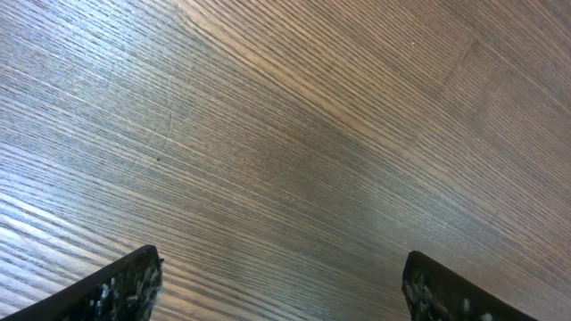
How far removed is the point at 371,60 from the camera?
179mm

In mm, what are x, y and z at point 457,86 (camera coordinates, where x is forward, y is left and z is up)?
(198, -118, 51)

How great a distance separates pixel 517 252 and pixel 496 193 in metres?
0.063

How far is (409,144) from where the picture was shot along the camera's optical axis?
0.196 meters

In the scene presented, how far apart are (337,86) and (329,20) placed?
0.125ft

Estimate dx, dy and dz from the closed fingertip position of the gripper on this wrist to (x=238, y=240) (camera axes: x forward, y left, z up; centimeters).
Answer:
(8.5, 2.8, -1.5)

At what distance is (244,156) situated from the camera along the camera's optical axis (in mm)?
171

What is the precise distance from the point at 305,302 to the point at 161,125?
0.150 m

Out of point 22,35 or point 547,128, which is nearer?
point 22,35

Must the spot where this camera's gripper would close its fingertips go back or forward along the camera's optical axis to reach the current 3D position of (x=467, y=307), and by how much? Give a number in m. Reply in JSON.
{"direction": "back", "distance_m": 0.031}

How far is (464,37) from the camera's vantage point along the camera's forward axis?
19.2 centimetres

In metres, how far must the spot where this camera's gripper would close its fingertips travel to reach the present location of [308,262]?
0.106

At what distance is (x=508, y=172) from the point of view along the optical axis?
22.2 cm

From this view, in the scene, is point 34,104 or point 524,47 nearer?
point 34,104

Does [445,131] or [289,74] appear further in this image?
[445,131]

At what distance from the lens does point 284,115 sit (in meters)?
0.173

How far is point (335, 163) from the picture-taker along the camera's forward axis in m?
0.186

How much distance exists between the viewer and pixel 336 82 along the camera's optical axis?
0.580 ft

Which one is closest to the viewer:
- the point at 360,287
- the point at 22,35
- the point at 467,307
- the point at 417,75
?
the point at 467,307

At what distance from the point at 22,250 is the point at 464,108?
28.4 centimetres

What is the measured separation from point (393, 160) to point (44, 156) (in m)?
0.202

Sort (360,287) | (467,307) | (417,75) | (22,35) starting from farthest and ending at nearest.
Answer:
1. (360,287)
2. (417,75)
3. (22,35)
4. (467,307)

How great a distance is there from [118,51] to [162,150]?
0.055 metres

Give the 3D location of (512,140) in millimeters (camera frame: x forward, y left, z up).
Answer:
(217, -172, 16)

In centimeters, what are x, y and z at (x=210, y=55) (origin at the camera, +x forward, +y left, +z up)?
(15.7, 4.1, 5.8)

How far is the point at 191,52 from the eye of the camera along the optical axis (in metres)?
0.155

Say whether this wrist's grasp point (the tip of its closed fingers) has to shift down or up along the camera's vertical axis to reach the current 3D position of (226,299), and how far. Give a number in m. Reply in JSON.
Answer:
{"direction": "down", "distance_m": 0.055}
